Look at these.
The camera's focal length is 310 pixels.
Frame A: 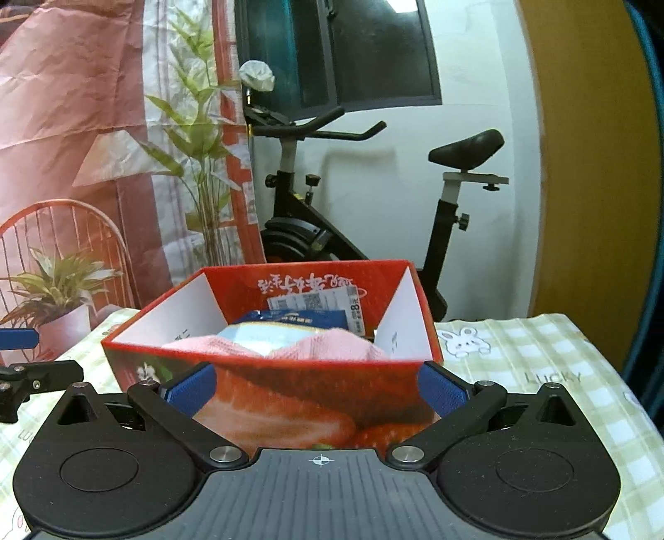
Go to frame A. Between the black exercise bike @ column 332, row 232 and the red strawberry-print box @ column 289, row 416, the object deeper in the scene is the black exercise bike.
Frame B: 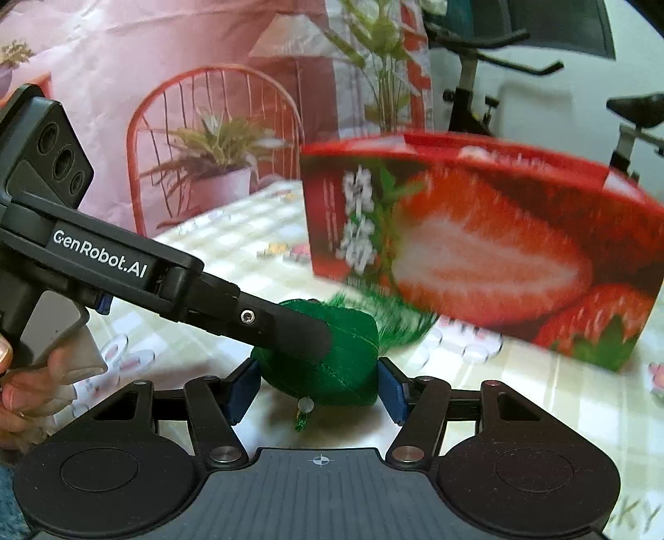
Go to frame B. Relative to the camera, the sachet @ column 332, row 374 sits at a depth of twelve centimetres.
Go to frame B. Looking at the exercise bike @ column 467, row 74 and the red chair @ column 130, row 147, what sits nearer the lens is the red chair.
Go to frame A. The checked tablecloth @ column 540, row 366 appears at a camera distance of thirty-three centimetres.
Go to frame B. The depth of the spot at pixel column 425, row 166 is nineteen centimetres.
